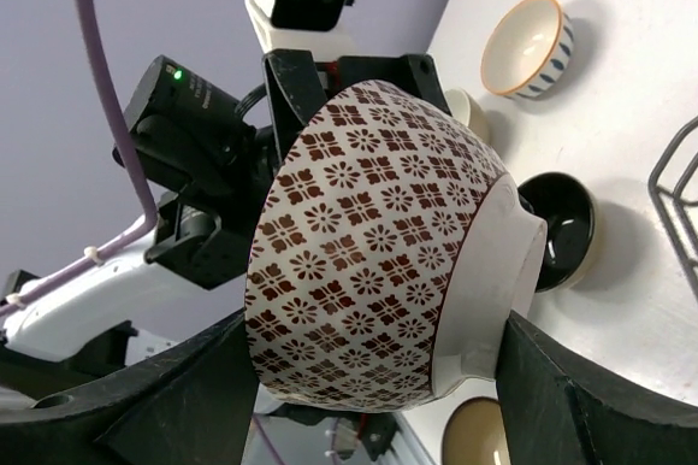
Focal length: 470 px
Question: What gripper opening do I need for the red-white lattice bowl at pixel (x=397, y=249)? A rough figure will do. Answer in a sentence.
Answer: It's about 7cm across.

Question: What is the true 3D distance from the dish rack at pixel (x=678, y=207) to the black bowl at pixel (x=555, y=198)? A rough figure will do. Tell me briefly.
Answer: Straight line: 14cm.

Question: Which has the lower depth value, the red-white lattice bowl at pixel (x=397, y=249) or the black bowl at pixel (x=555, y=198)? Answer in a sentence.
Answer: The red-white lattice bowl is closer to the camera.

